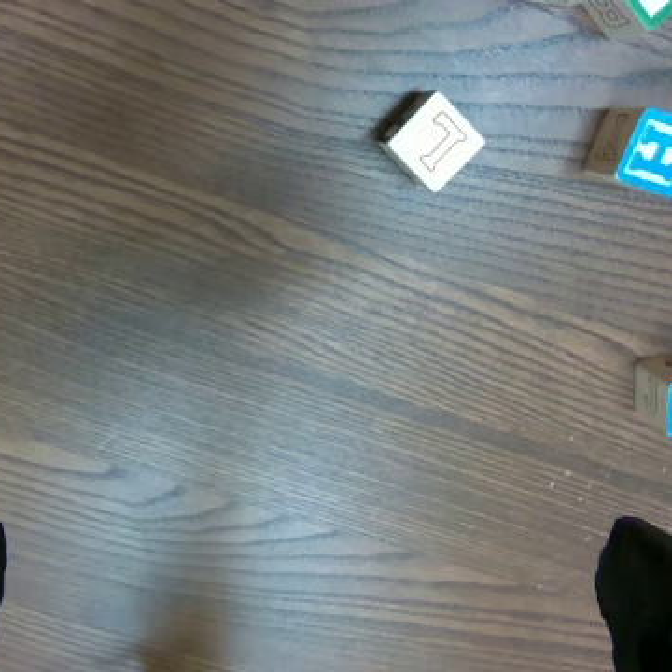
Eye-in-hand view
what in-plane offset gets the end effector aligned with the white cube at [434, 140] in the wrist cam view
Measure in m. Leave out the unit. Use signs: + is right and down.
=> 0.07, -0.03
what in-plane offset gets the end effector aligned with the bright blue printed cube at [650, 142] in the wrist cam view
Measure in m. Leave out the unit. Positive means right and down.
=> 0.16, -0.03
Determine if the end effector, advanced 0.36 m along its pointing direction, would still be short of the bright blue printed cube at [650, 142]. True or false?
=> False
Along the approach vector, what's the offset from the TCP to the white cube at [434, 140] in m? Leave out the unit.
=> 0.19
